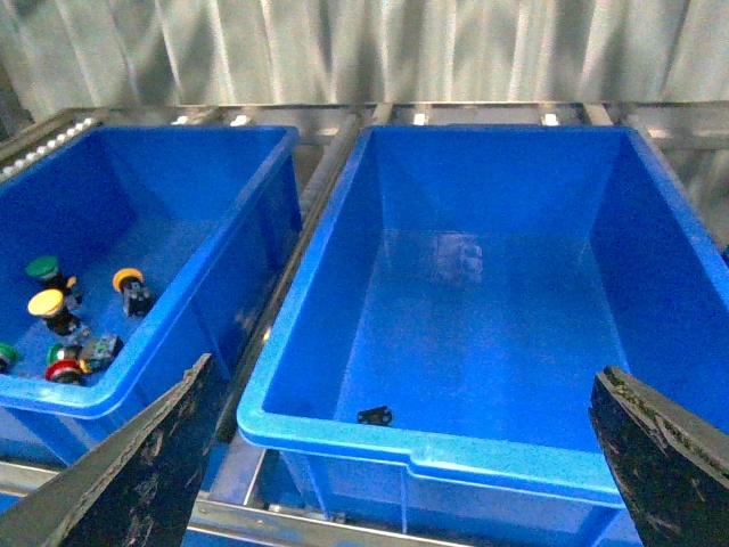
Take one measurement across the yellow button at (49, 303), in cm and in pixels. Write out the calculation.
Real span ≈ 4.1 cm
Edges: (29, 303), (62, 303)
Span in the image = 62 - 29 = 33 px
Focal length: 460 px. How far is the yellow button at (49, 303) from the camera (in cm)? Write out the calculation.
Distance from the camera = focal length · real span / span in the image = 460 · 4.1 / 33 = 57.2 cm
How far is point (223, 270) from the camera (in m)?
0.48
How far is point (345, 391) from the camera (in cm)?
50.2
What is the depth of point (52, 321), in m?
0.56
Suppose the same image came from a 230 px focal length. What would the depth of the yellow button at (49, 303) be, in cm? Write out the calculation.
Distance from the camera = focal length · real span / span in the image = 230 · 4.1 / 33 = 28.6 cm
